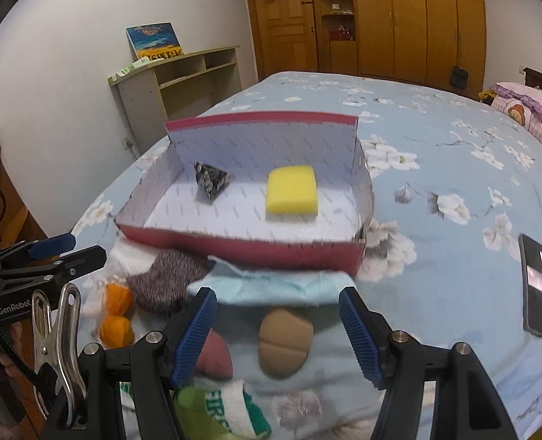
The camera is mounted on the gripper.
If I'm looking through this camera, how far away is the pale blue cloth at (x=271, y=285)?
=> The pale blue cloth at (x=271, y=285) sits about 167mm away.
How far from the camera would you say the red box at (x=240, y=247) is?
=> 194mm or so.
How far is the dark patterned pouch at (x=210, y=179) from where the picture was taken?
=> Maybe 287mm.
Which of the yellow sponge at (x=291, y=190) and the bed at (x=448, y=158) is at the greater distance from the camera?
=> The farther one is the bed.
whether the tan cushion at (x=284, y=349) is farther from the viewer than pixel (x=160, y=253)
Write 1 for yes and 0 for no.
=> 0
How far off is pixel (x=335, y=330) from whoever took this picture?
=> About 170mm from the camera.
So how far is the tan cushion at (x=284, y=349) from the bed at (x=448, y=158)?
=> That's roughly 440mm.
